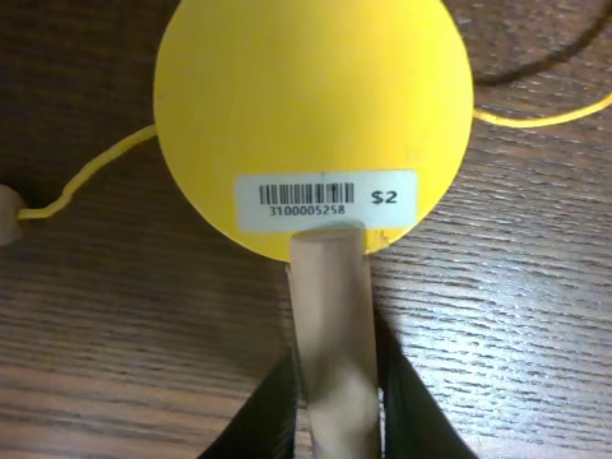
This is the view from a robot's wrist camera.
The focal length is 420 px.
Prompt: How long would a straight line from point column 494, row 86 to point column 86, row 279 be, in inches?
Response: About 3.5 inches

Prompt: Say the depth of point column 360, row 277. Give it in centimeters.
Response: About 7.4 centimeters

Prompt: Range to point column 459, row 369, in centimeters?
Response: About 9.5 centimeters

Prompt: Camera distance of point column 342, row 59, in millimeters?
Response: About 62 millimeters

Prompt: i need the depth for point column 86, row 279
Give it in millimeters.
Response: About 89 millimeters

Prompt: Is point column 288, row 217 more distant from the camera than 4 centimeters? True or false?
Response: True

